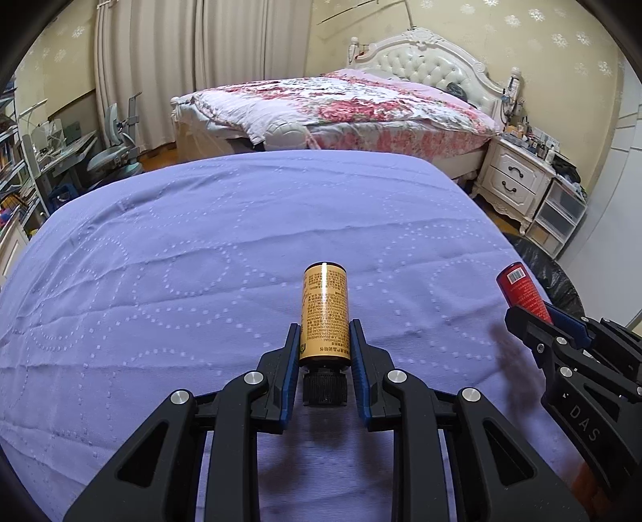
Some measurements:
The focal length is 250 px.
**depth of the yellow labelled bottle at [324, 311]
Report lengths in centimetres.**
10.9 centimetres

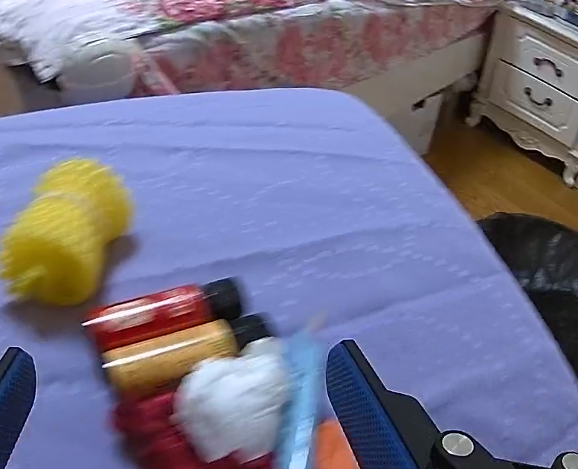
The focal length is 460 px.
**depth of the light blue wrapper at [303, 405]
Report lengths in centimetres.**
16.0 centimetres

